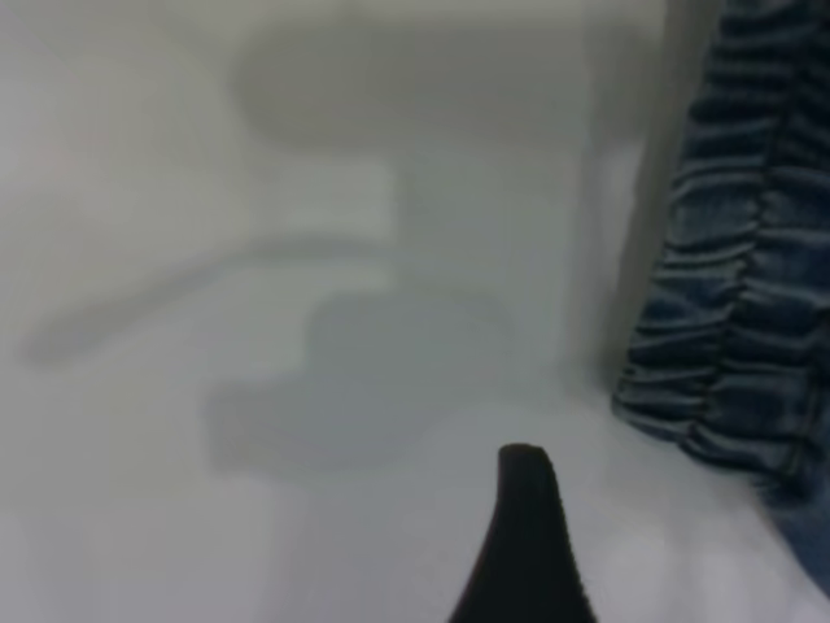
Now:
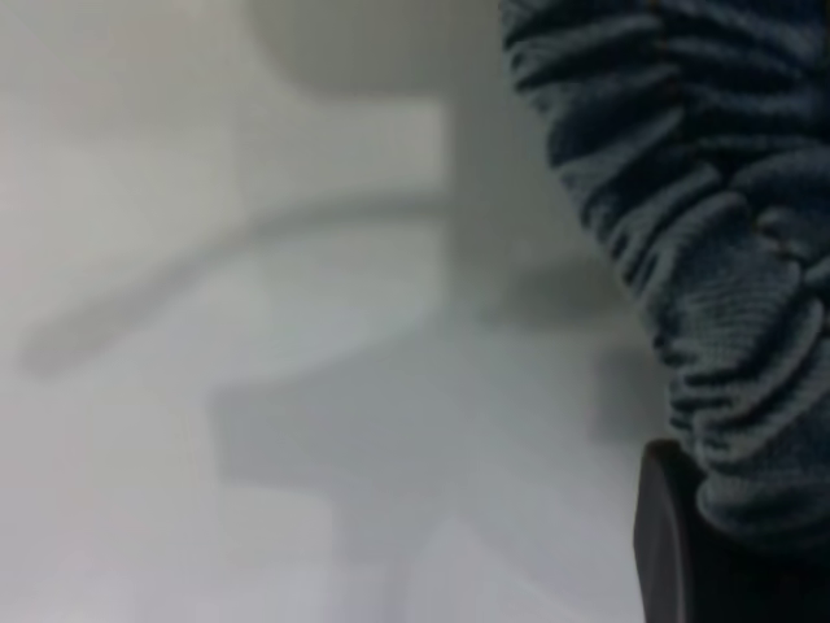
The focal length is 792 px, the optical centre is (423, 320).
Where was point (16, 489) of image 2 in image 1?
[157, 358]
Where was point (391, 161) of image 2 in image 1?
[557, 134]
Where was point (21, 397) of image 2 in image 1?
[186, 274]
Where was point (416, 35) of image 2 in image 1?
[602, 33]
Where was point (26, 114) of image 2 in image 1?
[258, 26]
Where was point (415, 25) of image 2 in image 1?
[603, 25]
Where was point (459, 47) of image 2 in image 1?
[635, 51]
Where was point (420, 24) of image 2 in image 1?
[607, 24]
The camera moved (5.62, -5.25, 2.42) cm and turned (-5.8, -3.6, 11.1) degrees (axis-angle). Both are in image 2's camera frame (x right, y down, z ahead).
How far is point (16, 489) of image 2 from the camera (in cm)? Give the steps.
Same point in image 1: (157, 358)
Lens distortion: small
With the camera's turn undone = (157, 358) rotated by (5.8, 3.6, -11.1) degrees = (216, 323)
Parallax in x = 216 - 16 = 200 px
Pixels from centre = 216 - 423 = -207 px
Depth = (focal length * move right - pixels from centre * move ahead) / parallax = (792 * 5.62 - (-207) * 2.42) / 200 = (4451.04 - (-500.94)) / 200 = 4951.98 / 200 = 24.8 cm
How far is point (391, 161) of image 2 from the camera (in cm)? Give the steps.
Same point in image 1: (557, 134)
Lens distortion: small
With the camera's turn undone = (557, 134) rotated by (5.8, 3.6, -11.1) degrees = (565, 16)
Parallax in x = 565 - 391 = 174 px
Pixels from centre = 565 - 423 = 142 px
Depth = (focal length * move right - pixels from centre * move ahead) / parallax = (792 * 5.62 - 142 * 2.42) / 174 = (4451.04 - 343.64) / 174 = 4107.4 / 174 = 23.6 cm
